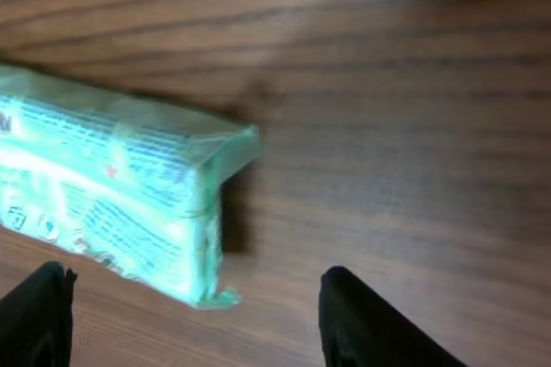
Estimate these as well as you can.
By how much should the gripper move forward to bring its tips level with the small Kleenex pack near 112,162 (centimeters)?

6.4

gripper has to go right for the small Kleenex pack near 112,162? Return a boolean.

False

